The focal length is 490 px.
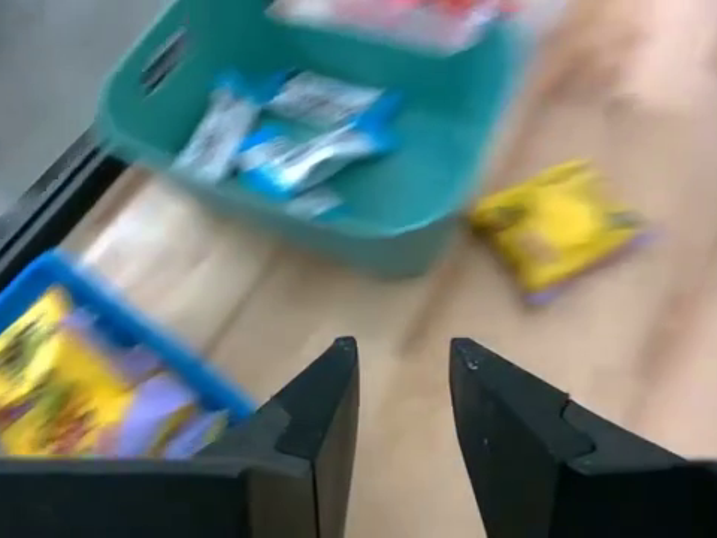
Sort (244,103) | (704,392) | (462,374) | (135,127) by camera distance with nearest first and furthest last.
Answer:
(462,374)
(704,392)
(135,127)
(244,103)

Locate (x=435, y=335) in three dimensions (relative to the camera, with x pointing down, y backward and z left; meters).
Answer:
(0.036, -0.260, -0.041)

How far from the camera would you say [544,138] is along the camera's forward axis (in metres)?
0.305

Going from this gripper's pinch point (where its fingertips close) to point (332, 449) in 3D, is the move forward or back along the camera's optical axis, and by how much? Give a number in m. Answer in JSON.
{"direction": "back", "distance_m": 0.039}

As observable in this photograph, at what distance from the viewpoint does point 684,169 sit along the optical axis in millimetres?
283

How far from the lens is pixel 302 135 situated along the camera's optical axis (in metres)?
0.323

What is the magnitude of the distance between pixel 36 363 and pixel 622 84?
1.233ft

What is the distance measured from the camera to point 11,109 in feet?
5.478

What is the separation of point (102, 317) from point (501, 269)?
0.687ft

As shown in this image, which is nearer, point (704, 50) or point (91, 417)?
point (91, 417)

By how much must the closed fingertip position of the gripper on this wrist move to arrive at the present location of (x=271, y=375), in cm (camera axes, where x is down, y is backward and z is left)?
(3.8, -15.2, 5.8)

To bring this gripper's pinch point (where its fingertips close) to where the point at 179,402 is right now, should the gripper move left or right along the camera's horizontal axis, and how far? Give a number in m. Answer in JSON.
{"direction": "left", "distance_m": 0.089}

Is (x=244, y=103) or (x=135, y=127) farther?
(x=244, y=103)

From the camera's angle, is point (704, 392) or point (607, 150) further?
point (607, 150)

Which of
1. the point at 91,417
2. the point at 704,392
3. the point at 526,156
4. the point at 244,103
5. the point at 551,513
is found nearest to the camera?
the point at 551,513

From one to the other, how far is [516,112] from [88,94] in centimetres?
175.4

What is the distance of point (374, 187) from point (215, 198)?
10.0cm

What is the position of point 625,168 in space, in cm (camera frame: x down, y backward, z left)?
(-6.1, -28.9, -16.0)

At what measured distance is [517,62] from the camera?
0.759 feet

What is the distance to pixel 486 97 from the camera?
0.269 meters

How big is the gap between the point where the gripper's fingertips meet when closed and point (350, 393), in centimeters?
2.9

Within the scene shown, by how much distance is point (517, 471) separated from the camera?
7.0 centimetres

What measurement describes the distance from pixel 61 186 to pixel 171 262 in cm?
9.3

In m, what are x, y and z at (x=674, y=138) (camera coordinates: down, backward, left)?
(-0.080, -0.293, -0.193)

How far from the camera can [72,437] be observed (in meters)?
0.202

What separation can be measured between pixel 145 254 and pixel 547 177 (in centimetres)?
24.9

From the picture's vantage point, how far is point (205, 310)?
0.283 metres
